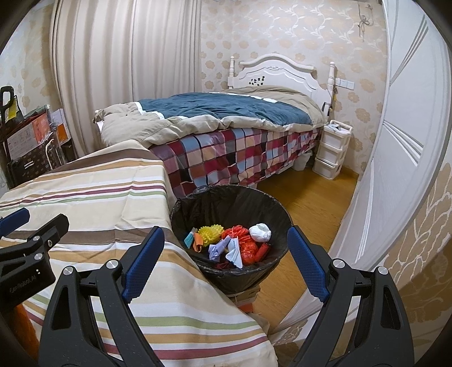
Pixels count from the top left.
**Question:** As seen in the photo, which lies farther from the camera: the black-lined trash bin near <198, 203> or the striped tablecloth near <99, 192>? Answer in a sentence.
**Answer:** Depth comparison of the black-lined trash bin near <198, 203> and the striped tablecloth near <99, 192>: the farther is the black-lined trash bin.

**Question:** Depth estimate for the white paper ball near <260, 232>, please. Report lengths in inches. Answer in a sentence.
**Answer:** The white paper ball near <260, 232> lies at roughly 16 inches from the camera.

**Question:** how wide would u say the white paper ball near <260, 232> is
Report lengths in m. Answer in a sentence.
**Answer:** The true width of the white paper ball near <260, 232> is 0.05 meters.

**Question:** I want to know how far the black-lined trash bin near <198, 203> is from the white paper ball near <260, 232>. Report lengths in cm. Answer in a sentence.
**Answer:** Measured point to point, the black-lined trash bin near <198, 203> and the white paper ball near <260, 232> are 17 centimeters apart.

